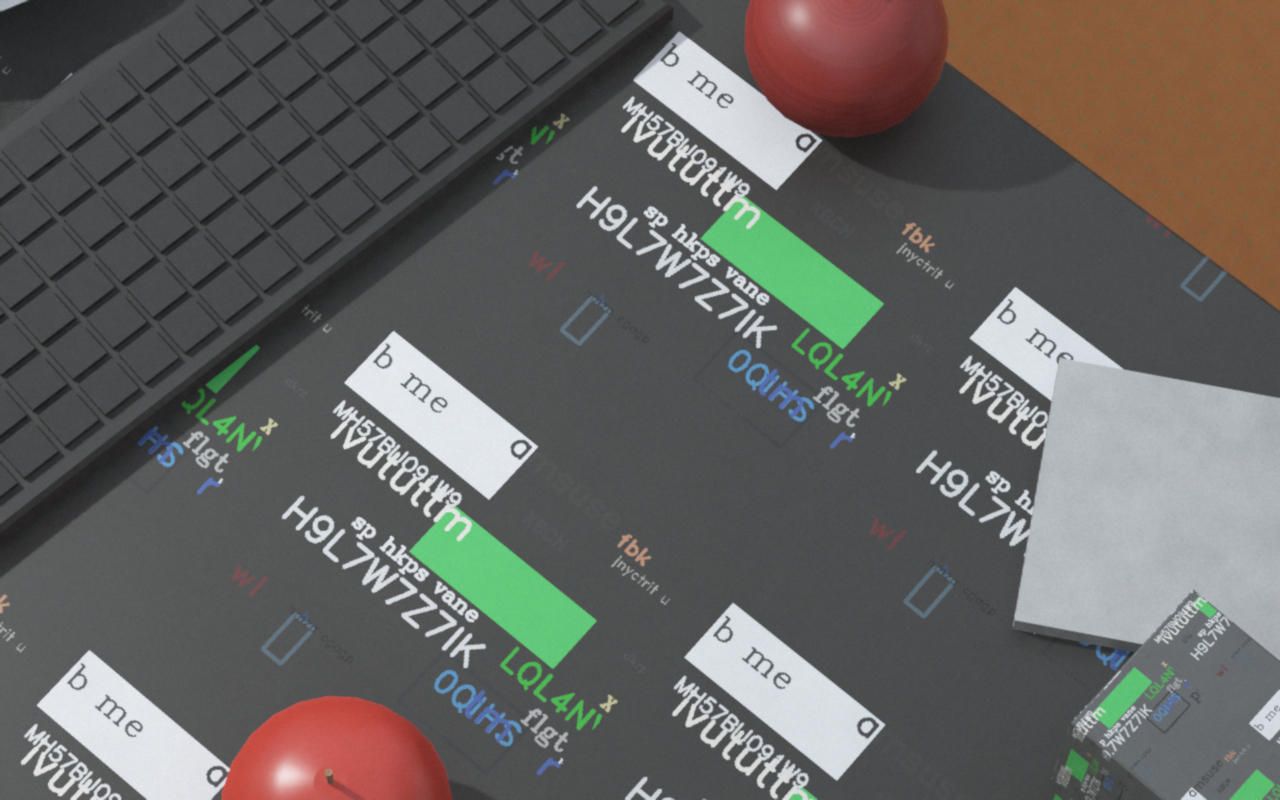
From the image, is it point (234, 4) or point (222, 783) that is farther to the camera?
point (234, 4)

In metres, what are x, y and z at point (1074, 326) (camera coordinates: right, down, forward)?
(0.164, -0.028, 1.558)

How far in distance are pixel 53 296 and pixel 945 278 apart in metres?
0.337

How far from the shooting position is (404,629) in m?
1.510

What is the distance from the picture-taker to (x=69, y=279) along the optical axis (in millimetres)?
1543

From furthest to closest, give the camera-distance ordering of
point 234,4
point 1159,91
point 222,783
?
point 1159,91 > point 234,4 > point 222,783

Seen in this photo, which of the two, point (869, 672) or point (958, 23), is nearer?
point (869, 672)

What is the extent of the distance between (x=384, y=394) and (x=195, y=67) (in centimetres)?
14.9

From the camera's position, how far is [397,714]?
1.442 m

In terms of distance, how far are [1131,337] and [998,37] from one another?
1116 mm

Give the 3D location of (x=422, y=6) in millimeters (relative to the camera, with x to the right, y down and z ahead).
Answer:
(-84, -152, 1588)

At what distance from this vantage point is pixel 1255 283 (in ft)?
8.488

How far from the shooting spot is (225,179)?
1562mm

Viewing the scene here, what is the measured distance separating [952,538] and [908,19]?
194 millimetres

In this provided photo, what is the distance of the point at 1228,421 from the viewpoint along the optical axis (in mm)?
1533

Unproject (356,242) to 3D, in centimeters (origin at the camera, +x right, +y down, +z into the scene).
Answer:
(-10.7, -5.9, 155.3)

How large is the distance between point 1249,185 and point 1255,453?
3.634 feet

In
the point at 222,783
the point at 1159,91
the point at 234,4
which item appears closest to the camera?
the point at 222,783

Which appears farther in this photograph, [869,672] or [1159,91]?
[1159,91]

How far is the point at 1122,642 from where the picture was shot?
150.2 centimetres

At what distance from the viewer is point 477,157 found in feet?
5.145

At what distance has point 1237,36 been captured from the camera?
265.3 cm

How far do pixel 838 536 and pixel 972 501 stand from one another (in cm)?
5.2
